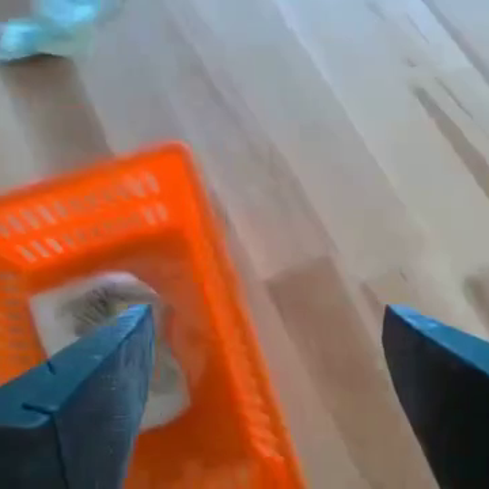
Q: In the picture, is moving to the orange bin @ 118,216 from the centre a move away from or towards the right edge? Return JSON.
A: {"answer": "away from"}
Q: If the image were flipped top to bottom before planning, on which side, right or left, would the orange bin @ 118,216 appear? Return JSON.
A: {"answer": "left"}
